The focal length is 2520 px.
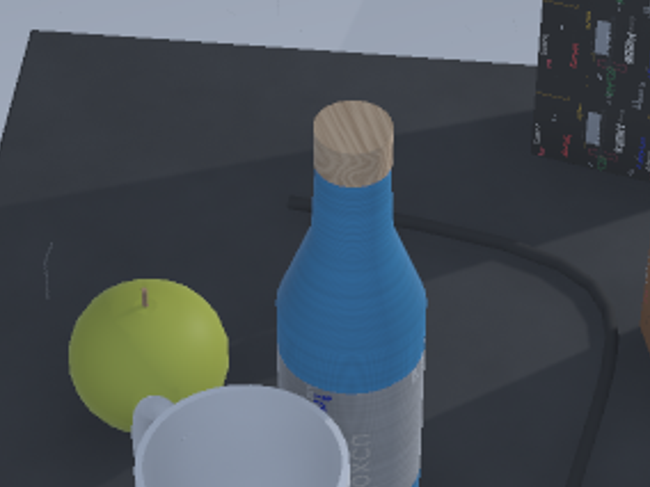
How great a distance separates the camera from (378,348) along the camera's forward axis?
99.2 centimetres

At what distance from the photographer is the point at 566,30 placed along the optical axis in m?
1.216

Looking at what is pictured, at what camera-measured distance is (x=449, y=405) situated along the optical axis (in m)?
1.157

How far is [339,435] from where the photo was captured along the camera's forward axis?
0.993 metres

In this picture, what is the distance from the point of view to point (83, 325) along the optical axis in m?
1.119
